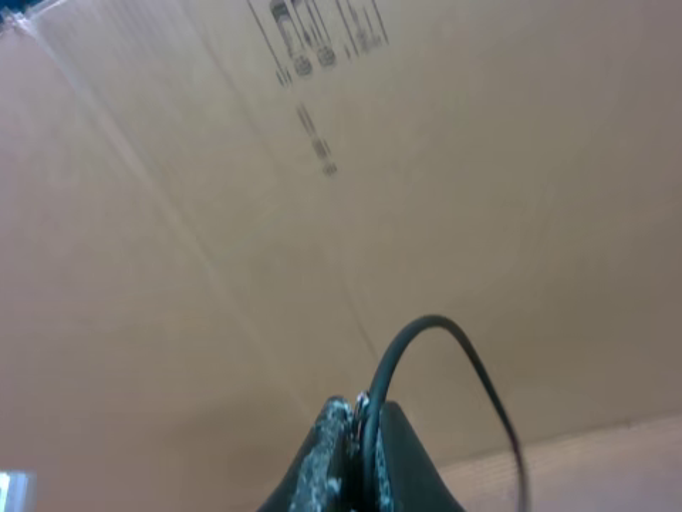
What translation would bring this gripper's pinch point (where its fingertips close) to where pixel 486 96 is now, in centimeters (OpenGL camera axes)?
(13.2, 18.6, -33.2)

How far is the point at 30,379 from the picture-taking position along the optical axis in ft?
2.28

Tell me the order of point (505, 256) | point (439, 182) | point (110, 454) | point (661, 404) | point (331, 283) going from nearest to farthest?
point (439, 182), point (505, 256), point (331, 283), point (661, 404), point (110, 454)

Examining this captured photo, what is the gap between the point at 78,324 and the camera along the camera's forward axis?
0.63m

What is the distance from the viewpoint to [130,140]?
48.5 cm

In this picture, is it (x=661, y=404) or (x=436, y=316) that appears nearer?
(x=436, y=316)

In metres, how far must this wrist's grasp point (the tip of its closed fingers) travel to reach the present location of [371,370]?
0.56

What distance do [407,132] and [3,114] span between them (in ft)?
1.33

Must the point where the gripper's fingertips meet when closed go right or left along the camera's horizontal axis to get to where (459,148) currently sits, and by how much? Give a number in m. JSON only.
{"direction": "right", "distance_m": 0.113}

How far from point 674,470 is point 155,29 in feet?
2.59

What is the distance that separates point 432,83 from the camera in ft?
1.40

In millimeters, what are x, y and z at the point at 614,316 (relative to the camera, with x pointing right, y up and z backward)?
(343, -76, -552)

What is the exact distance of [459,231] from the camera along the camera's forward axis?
507 mm

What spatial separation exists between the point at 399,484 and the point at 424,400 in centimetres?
63.4

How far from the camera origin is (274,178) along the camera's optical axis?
49.3 centimetres

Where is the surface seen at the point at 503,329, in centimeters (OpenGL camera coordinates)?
(20.9, -9.4, -57.7)

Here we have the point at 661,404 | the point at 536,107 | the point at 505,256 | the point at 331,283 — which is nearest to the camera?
the point at 536,107

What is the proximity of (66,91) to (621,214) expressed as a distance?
58.3 cm

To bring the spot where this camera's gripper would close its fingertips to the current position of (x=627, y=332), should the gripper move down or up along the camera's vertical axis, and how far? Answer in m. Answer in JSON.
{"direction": "down", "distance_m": 0.063}

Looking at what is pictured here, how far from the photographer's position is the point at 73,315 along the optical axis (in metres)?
0.62

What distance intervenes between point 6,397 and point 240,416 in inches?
13.82

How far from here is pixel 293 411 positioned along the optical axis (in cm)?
69.2

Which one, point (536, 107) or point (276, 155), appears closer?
point (536, 107)

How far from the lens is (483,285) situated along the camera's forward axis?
543 mm

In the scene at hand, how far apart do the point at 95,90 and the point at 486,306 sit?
48.4 cm

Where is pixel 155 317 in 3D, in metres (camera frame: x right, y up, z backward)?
(-0.238, -0.080, -0.612)

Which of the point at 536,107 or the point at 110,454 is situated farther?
the point at 110,454
